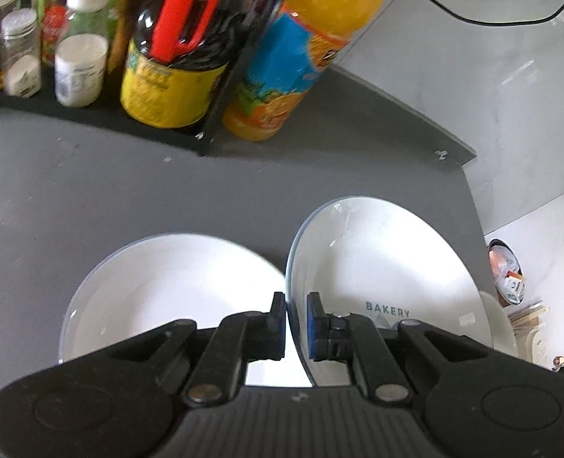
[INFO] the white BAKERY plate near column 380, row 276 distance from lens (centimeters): 21.2
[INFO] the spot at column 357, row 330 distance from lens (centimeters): 9.3
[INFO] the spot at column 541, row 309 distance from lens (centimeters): 73.0
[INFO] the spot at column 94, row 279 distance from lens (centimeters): 21.2
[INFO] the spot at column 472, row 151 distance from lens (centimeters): 63.8
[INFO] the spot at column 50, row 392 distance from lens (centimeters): 5.0
